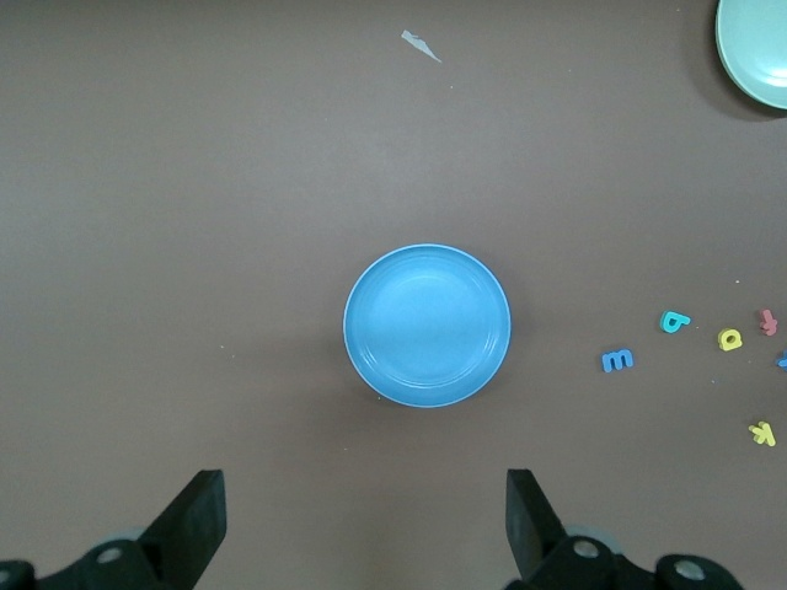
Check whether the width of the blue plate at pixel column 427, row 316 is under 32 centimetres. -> Yes.
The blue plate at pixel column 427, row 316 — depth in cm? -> 58.3 centimetres.
